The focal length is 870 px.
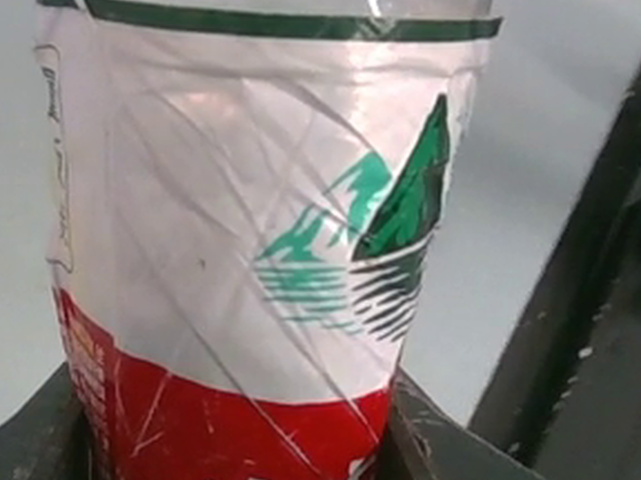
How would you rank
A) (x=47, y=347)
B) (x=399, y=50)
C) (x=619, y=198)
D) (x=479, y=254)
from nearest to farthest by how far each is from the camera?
1. (x=399, y=50)
2. (x=47, y=347)
3. (x=479, y=254)
4. (x=619, y=198)

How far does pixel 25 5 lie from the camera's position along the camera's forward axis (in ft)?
1.299

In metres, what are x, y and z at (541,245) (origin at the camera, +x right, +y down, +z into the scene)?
(0.112, 0.003, 0.453)

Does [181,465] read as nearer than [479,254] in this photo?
Yes

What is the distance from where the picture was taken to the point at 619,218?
0.479 m

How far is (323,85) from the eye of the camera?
0.086m

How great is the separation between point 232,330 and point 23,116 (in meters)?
0.322

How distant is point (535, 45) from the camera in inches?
19.12

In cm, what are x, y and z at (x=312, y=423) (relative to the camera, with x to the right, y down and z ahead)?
(-0.1, 2.0, 9.7)

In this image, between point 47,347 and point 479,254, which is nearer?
point 47,347

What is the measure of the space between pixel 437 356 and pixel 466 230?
0.220 feet

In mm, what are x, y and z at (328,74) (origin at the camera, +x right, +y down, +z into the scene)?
(1, -16, 85)

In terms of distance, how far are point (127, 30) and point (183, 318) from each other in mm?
30

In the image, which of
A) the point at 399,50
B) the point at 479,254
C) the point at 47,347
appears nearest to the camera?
the point at 399,50

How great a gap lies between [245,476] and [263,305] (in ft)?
0.068

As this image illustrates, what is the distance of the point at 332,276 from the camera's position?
9.2cm

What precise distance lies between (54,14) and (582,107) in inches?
17.00

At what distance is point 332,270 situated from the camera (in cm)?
9.2

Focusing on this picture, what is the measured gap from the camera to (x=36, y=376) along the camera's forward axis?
1.161ft

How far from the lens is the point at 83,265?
97 millimetres

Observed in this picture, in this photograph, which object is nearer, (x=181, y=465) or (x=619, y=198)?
(x=181, y=465)

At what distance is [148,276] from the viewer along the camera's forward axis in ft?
0.302

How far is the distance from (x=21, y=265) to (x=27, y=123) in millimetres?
66
